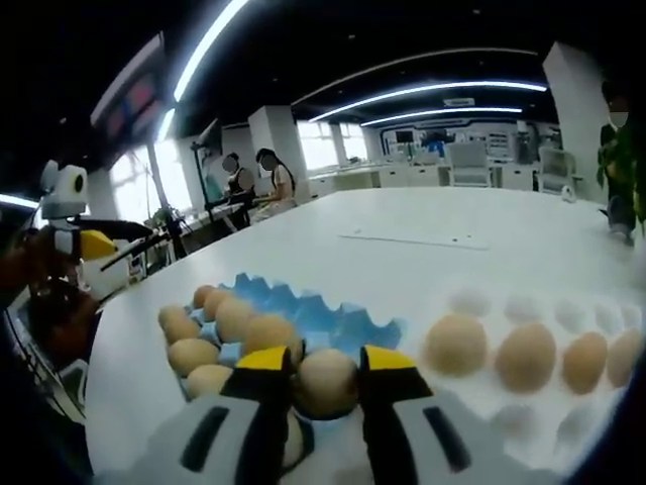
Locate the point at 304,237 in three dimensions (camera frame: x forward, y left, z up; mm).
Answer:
(478, 49, 28)

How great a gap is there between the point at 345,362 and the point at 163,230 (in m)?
0.88

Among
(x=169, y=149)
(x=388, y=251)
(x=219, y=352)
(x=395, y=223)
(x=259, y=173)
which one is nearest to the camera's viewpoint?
(x=219, y=352)

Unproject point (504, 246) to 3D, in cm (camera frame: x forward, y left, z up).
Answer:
(24.5, -27.9, 0.7)

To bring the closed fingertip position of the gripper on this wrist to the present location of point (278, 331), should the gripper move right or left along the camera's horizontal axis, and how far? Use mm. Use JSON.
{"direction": "left", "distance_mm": 41}

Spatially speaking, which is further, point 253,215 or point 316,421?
point 253,215

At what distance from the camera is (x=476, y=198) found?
51.8 centimetres

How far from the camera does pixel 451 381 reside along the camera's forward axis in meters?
0.08

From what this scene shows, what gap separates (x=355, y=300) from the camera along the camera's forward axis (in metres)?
0.23

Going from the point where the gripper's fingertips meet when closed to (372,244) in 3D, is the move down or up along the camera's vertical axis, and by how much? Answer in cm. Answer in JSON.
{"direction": "up", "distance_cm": 6.6}

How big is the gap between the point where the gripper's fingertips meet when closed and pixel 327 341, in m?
0.01

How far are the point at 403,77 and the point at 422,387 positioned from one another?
498.0cm

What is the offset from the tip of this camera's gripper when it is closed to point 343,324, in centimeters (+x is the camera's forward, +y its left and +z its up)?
(3.7, -0.3, -0.5)

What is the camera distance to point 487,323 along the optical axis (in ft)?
0.36

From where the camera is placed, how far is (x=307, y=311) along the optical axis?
19.0 cm

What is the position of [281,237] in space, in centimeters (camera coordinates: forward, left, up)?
(51.9, 11.1, 3.0)

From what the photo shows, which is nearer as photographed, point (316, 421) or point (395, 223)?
point (316, 421)

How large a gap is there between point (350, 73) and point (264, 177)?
2.85 m

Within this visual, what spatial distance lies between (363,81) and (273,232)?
4452mm

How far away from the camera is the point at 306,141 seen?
5217 millimetres

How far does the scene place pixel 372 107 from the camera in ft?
16.90

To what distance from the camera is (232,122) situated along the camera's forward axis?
152.63 inches

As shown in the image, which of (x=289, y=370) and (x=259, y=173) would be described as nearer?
(x=289, y=370)

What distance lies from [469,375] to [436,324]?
0.130 feet

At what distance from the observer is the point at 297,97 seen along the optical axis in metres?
3.67

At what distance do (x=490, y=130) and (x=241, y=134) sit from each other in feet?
22.67

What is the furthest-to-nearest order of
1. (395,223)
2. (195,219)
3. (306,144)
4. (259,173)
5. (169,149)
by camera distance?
(306,144)
(259,173)
(169,149)
(195,219)
(395,223)
